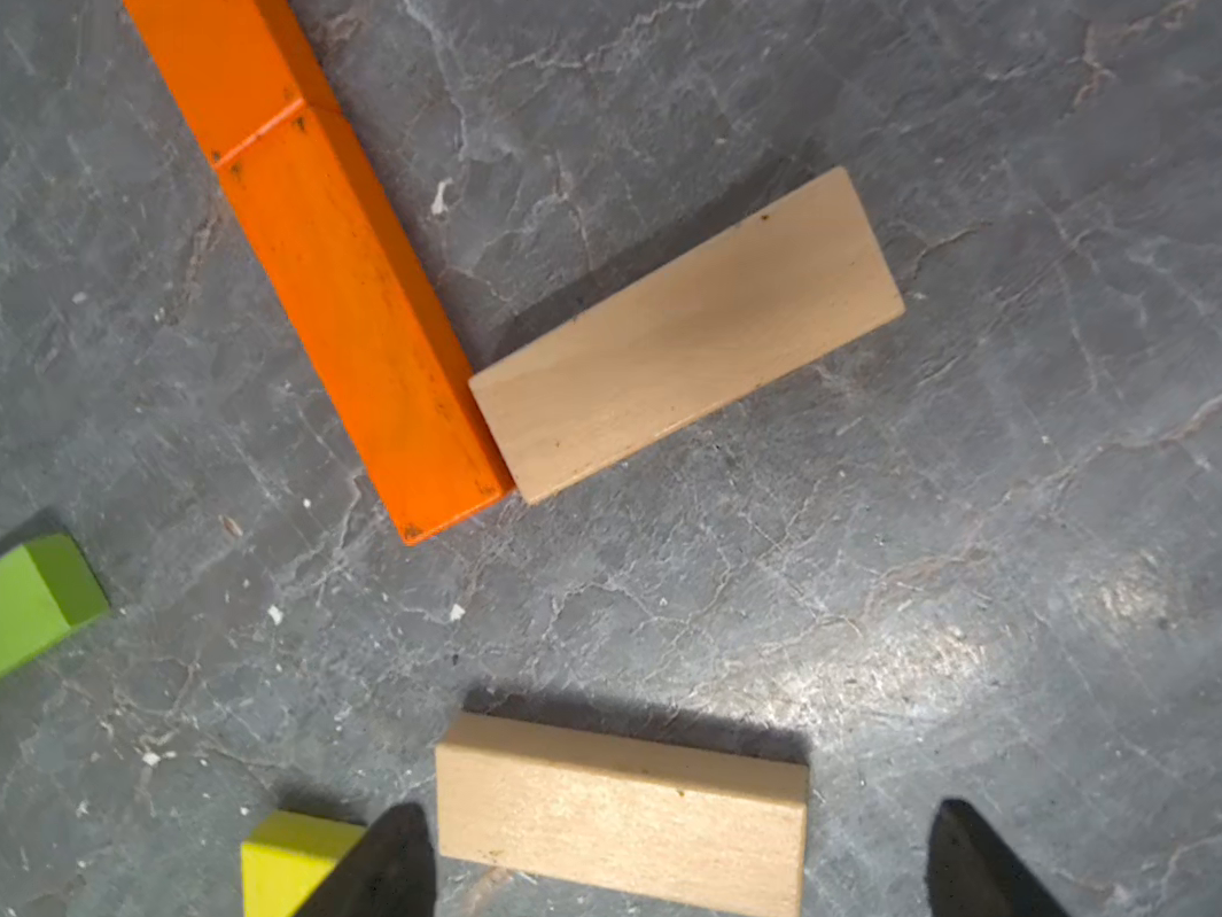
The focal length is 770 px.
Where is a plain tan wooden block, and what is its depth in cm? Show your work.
Pixel: (644, 817)
Opposite edges: (437, 787), (804, 845)
Apparent size = sqrt((804 - 437)^2 + (845 - 787)^2) = 372 px
Real size: about 9.0 cm
Depth = focal length * real size / apparent size = 770 * 9.0 / 372 = 18.6 cm
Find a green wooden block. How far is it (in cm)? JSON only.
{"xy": [31, 598], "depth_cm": 21.0}
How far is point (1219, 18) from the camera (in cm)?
14.7
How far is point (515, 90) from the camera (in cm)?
17.7
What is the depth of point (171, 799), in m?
0.229
